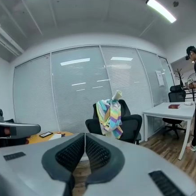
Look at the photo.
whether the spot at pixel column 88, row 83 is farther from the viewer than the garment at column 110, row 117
Yes.

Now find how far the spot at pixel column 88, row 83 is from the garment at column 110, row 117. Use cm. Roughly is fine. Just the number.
84

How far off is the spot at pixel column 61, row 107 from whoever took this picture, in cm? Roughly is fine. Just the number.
101

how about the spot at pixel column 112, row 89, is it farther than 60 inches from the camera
No.

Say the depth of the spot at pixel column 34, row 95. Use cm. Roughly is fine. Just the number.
90

